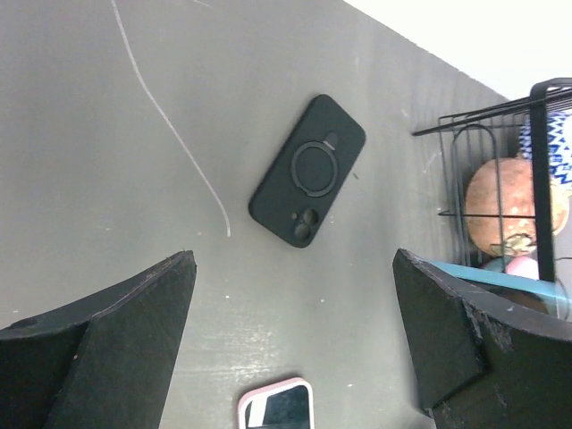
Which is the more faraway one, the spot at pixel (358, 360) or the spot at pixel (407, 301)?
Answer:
spot at pixel (358, 360)
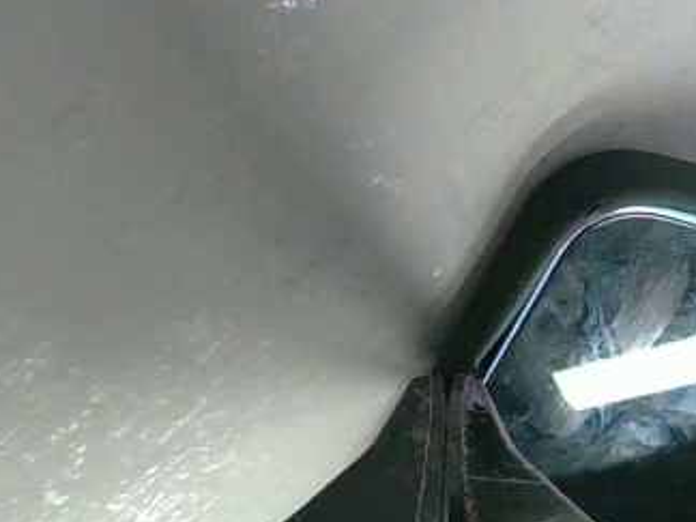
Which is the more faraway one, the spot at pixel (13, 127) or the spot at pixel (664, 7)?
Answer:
spot at pixel (664, 7)
